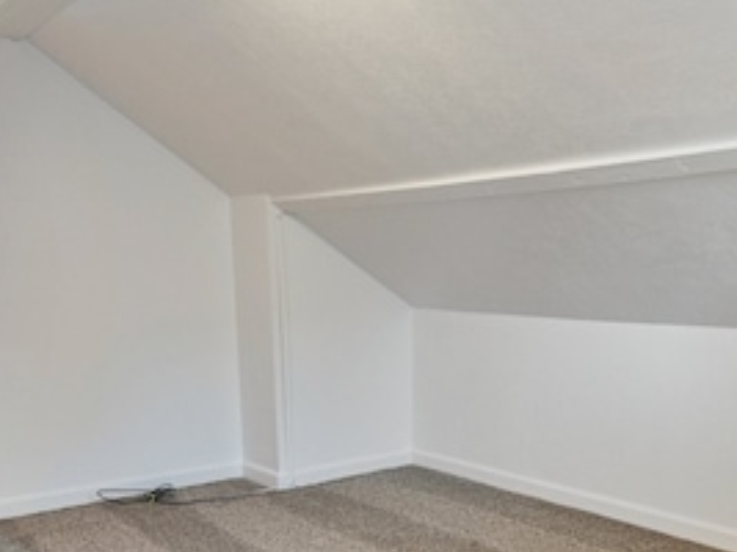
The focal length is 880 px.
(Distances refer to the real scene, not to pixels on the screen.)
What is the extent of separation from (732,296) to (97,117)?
10.5ft

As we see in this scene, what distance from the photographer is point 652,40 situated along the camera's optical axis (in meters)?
2.09

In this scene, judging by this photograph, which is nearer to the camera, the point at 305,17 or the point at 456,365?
the point at 305,17

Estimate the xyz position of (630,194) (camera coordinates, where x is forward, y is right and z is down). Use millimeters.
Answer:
(2735, 851, -265)

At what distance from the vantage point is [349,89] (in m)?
3.12

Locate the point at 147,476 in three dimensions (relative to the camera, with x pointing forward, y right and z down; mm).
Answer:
(4737, -1064, 1002)

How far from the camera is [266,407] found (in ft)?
15.5

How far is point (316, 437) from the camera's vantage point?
4.72m

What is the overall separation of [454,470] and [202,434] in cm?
134

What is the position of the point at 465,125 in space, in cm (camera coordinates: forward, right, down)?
(291, 33, -50)

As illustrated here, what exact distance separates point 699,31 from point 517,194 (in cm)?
118

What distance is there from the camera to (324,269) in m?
4.73

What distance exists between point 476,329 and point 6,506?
228 cm

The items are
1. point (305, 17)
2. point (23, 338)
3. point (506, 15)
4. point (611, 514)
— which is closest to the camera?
point (506, 15)

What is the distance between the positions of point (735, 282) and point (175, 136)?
287 cm

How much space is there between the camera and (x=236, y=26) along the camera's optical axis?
10.4 ft

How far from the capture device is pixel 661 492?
352 cm

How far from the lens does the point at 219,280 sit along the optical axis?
495 cm

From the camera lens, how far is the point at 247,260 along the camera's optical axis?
15.8 feet

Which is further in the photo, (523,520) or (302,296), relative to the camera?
(302,296)

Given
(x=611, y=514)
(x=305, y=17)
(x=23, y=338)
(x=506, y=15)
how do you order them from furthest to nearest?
(x=23, y=338) > (x=611, y=514) > (x=305, y=17) > (x=506, y=15)

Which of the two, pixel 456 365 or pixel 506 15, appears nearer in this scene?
pixel 506 15

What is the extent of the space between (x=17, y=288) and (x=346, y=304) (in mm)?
1519
